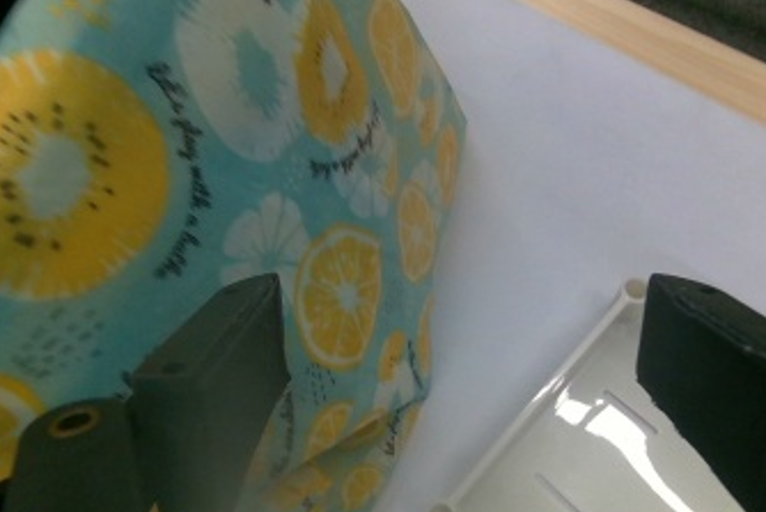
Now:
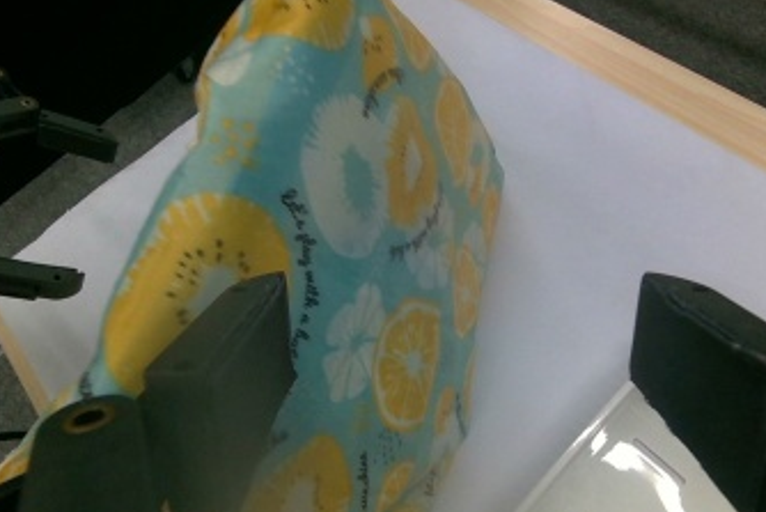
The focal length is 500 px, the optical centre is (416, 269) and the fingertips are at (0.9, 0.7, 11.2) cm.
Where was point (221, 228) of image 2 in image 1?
[60, 91]
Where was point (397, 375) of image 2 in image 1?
[328, 307]
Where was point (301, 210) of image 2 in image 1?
[178, 91]
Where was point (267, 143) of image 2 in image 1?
[122, 1]
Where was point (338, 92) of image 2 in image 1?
out of view
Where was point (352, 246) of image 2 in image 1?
[252, 146]
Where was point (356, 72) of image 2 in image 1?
out of view
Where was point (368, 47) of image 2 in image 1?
out of view
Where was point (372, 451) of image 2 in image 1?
[298, 387]
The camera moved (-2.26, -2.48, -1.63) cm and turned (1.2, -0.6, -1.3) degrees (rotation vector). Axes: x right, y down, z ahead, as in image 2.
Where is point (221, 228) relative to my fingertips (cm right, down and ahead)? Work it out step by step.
Match in image 1: (60, 91)
Lens distortion: small
Without the rotation = (60, 91) rotated by (-1.2, 0.6, 1.3) degrees = (74, 96)
Shift in x = 74 - 221 = -147 px
Pixels from centre = 74 - 416 = -342 px
Depth = (focal length * move right - pixels from centre * move ahead) / shift = (500 * (-2.26) - (-342) * (-1.63)) / (-147) = (-1130 - 557.46) / (-147) = -1687.46 / (-147) = 11.5 cm
Right of the camera = (x - centre x) * depth / focal length = (221 - 416) * 11.5 / 500 = -4.5 cm
Down from the camera = (y - centre y) * depth / focal length = (228 - 269) * 11.5 / 500 = -0.9 cm
From the fingertips = (right, down, depth) - fingertips = (-4.5, -0.9, 11.5) - (0.9, 0.7, 11.2) = (-5.4, -1.6, 0.3) cm
If I closed now, would that point be between the fingertips? no
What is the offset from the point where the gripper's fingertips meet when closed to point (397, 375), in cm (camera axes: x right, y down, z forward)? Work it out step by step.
Match in image 1: (328, 307)
Lens distortion: small
Without the rotation = (328, 307) rotated by (-1.2, 0.6, 1.3) degrees = (332, 316)
Shift in x = 332 - 397 = -65 px
Pixels from centre = 332 - 416 = -84 px
Depth = (focal length * move right - pixels from centre * move ahead) / shift = (500 * (-2.26) - (-84) * (-1.63)) / (-65) = (-1130 - 136.92) / (-65) = -1266.92 / (-65) = 19.5 cm
Right of the camera = (x - centre x) * depth / focal length = (397 - 416) * 19.5 / 500 = -0.7 cm
Down from the camera = (y - centre y) * depth / focal length = (375 - 269) * 19.5 / 500 = 4.1 cm
From the fingertips = (right, down, depth) - fingertips = (-0.7, 4.1, 19.5) - (0.9, 0.7, 11.2) = (-1.6, 3.4, 8.3) cm
If I closed now, would that point be between the fingertips? no
